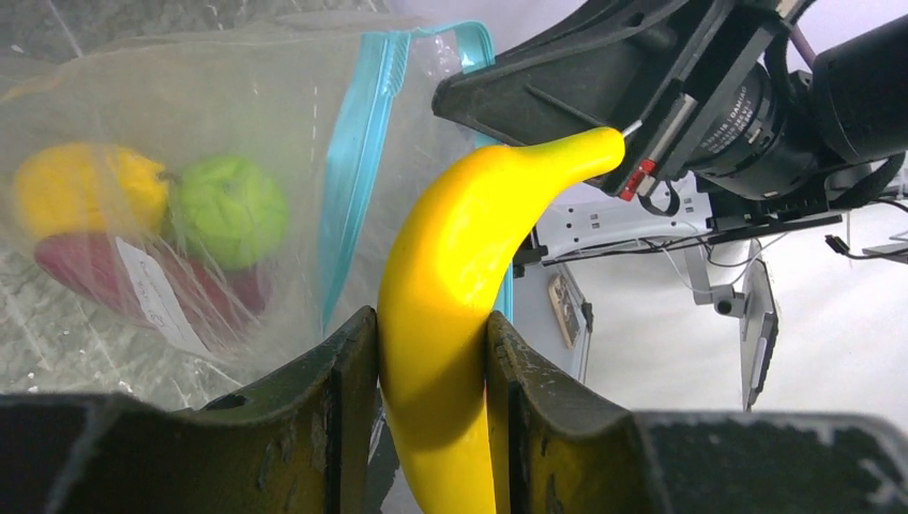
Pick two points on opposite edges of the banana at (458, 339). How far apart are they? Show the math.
True size: about 10.3 cm
Endpoints: (409, 478), (527, 147)
Size in pixels = sqrt((527 - 409)^2 + (478 - 147)^2) = 351 px
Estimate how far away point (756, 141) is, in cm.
21.8
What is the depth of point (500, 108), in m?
0.18
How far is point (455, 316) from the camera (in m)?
0.12
